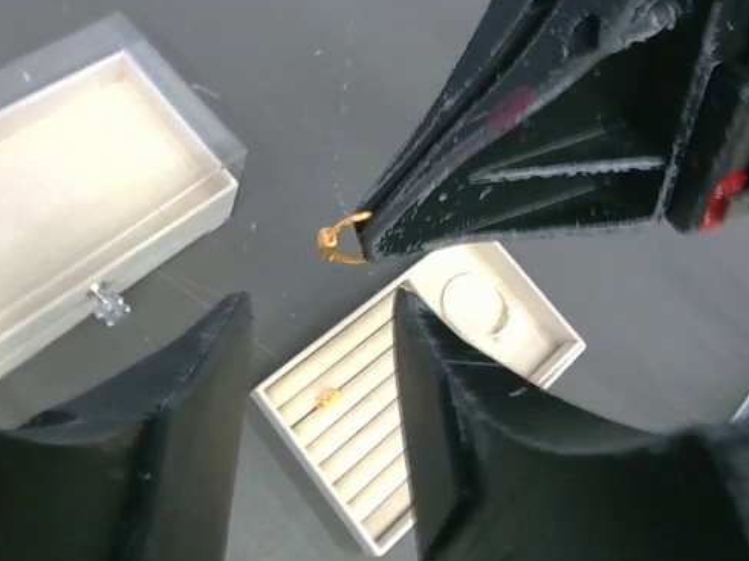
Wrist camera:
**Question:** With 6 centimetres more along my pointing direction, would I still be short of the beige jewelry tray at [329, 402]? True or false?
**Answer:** true

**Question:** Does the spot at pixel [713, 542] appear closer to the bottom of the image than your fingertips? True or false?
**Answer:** true

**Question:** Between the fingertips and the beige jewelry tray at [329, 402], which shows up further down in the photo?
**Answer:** the beige jewelry tray at [329, 402]

